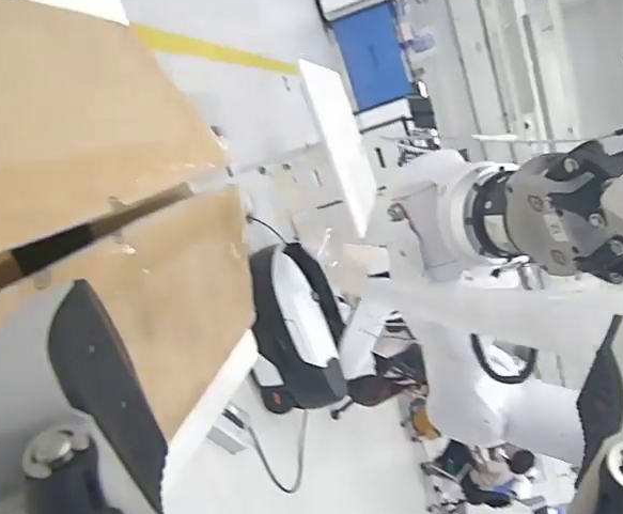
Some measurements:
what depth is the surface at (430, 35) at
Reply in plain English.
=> That's 5.59 m.
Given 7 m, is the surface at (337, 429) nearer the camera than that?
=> Yes
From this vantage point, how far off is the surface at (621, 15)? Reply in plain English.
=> 5.07 m, roughly.
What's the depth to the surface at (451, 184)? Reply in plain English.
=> Maybe 0.39 m.
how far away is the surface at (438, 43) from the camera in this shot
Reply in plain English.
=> The surface at (438, 43) sits about 5.74 m away.
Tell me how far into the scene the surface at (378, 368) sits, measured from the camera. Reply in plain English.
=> Depth: 3.03 m.
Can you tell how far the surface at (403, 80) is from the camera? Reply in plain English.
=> About 5.44 m.
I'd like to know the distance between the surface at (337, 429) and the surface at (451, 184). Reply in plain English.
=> Estimated: 2.97 m.
